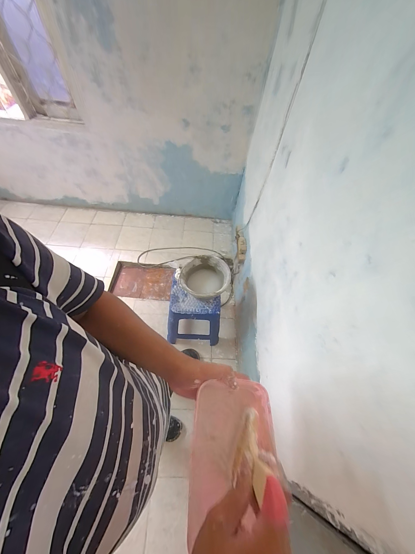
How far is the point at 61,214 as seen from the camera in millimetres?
1819

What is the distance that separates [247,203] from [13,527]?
205.4 centimetres

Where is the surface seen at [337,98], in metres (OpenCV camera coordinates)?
(0.351, -0.484, 0.554)

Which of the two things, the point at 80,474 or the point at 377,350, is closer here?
the point at 80,474

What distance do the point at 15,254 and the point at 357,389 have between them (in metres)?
0.569

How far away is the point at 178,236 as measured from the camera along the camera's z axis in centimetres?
198.8

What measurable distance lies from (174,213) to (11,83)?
131.0cm

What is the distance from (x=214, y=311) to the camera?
1111mm

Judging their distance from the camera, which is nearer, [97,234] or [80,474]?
[80,474]

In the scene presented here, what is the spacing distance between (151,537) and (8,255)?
57.12 inches

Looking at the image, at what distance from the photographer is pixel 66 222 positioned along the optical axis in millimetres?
1820

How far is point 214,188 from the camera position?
186.9 cm

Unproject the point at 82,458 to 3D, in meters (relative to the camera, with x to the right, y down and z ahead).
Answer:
(-0.123, 0.178, 0.200)

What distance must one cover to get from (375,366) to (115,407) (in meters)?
0.428

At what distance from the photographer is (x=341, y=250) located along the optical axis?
1.527 ft

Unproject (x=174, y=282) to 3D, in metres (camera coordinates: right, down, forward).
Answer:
(-0.189, 0.030, 1.173)

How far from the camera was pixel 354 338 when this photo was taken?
1.343ft

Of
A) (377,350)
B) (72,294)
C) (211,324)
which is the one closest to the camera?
(72,294)

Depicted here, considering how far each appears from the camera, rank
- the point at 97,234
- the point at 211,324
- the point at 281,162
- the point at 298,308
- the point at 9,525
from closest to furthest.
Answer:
1. the point at 9,525
2. the point at 298,308
3. the point at 281,162
4. the point at 211,324
5. the point at 97,234

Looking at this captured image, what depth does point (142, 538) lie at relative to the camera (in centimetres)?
95.1

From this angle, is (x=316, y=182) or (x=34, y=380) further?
(x=316, y=182)

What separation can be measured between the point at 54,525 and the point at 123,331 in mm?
223

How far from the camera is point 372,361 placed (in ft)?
1.213
